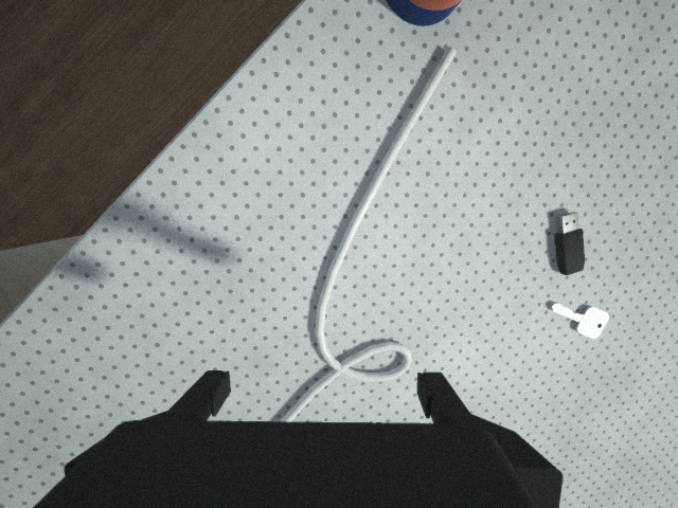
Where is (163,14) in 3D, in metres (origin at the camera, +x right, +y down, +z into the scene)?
(-0.512, -0.701, 0.874)

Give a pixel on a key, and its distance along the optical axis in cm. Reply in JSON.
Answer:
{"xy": [584, 320], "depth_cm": 21.8}

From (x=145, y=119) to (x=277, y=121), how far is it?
3.273 ft

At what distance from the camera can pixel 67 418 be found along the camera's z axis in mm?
183

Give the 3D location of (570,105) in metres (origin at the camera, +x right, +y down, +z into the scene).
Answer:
(0.146, -0.094, 0.189)

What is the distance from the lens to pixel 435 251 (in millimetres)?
195

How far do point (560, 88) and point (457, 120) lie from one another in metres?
0.070

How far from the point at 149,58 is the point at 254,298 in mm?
1063

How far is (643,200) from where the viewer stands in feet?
0.688

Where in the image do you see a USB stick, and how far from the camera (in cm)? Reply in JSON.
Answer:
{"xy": [569, 243], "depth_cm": 20.0}

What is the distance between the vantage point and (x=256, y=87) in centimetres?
16.2

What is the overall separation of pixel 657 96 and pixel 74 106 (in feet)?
4.119

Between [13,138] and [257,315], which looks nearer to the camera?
[257,315]

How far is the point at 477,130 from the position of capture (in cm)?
18.4

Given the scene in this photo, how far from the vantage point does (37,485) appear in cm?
18.9

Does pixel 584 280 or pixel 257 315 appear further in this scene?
pixel 584 280

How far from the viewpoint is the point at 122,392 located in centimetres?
18.5

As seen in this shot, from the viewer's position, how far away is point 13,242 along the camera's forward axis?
0.935 m

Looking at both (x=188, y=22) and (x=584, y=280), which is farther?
(x=188, y=22)
